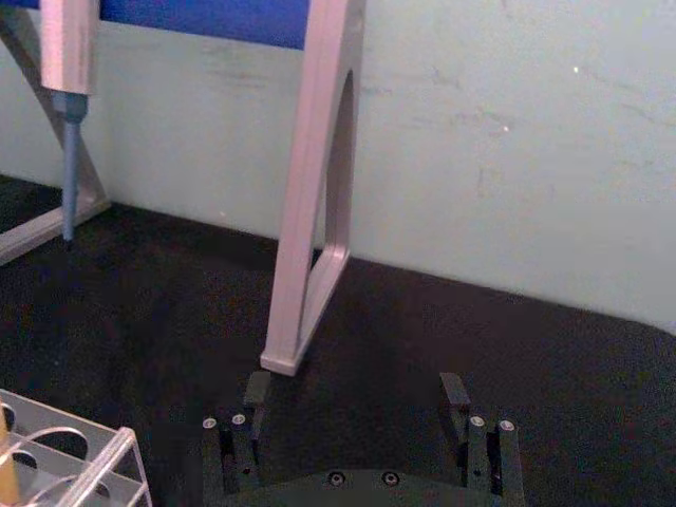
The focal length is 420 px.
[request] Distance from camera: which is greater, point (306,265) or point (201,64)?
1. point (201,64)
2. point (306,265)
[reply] 1
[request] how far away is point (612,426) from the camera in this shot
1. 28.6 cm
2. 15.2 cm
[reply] 1
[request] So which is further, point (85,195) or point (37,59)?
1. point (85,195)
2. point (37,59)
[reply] 1
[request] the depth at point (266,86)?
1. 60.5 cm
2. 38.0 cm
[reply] 2
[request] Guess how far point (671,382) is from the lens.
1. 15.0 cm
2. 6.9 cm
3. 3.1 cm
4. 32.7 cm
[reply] 4
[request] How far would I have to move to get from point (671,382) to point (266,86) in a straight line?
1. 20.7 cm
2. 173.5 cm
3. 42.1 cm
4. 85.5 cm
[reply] 3
